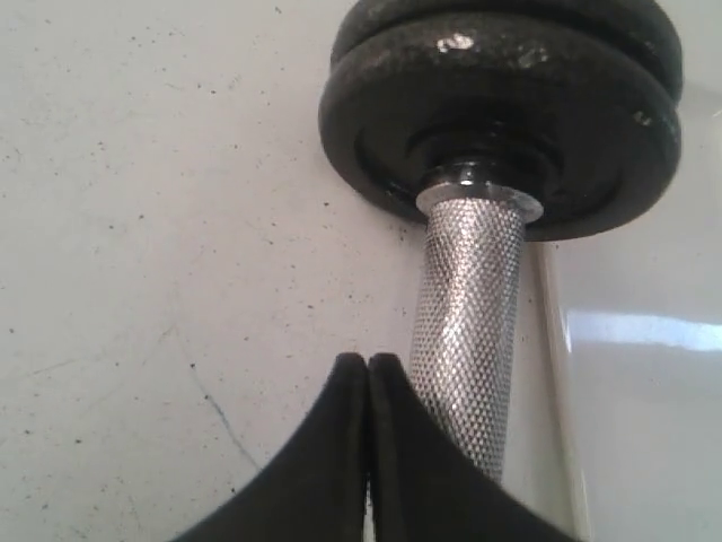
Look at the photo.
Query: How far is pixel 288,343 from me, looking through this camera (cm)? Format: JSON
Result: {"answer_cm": 16.3}
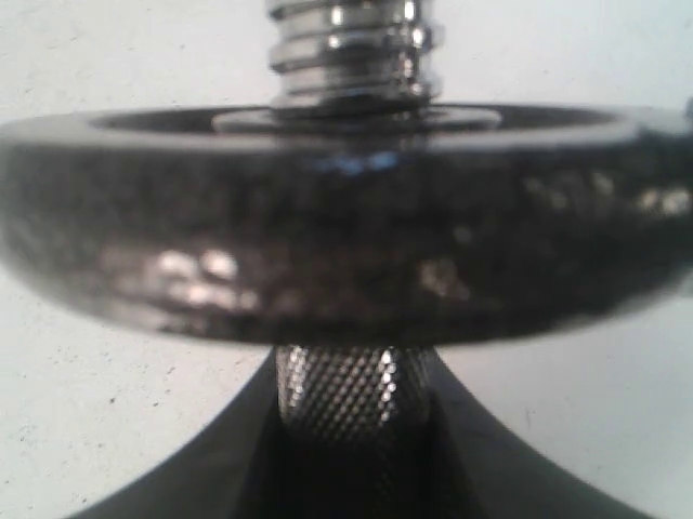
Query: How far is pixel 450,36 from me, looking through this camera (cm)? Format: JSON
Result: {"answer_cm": 21.1}
